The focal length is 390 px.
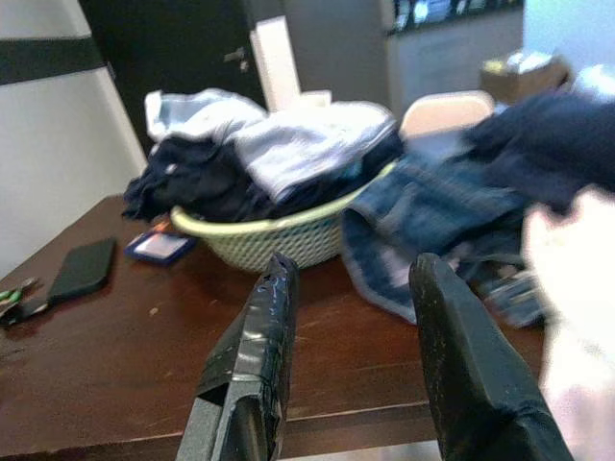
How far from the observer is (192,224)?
1.499 ft

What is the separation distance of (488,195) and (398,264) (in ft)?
0.352

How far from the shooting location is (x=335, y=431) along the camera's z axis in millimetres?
297

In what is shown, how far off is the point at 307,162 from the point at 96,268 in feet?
1.216

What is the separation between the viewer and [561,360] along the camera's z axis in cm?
27.4

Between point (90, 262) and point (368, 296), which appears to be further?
point (90, 262)

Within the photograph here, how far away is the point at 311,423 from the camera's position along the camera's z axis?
29.5cm

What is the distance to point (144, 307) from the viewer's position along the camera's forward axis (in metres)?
0.474

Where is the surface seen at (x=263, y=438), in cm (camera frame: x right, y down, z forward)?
(-0.8, 3.5, 6.5)

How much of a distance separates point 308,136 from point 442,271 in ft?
1.214

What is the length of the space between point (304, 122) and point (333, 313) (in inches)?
8.71

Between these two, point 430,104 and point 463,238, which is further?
point 430,104

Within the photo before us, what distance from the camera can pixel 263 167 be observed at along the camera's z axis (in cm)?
44.0

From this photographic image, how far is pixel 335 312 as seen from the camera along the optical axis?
0.386 metres

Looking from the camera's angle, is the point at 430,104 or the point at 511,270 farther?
the point at 430,104

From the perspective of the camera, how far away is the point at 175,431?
0.305m

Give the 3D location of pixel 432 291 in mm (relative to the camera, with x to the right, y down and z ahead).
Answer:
(27, 14, 87)

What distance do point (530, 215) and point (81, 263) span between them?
60.9 cm

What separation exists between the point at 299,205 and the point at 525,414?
0.369 metres

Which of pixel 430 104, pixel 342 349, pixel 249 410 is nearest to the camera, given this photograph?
pixel 249 410

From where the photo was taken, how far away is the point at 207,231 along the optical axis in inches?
17.36

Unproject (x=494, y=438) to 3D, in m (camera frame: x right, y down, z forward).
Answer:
(0.029, 0.033, 0.061)

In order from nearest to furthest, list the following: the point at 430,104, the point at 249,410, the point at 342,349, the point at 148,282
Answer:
the point at 249,410 < the point at 342,349 < the point at 148,282 < the point at 430,104
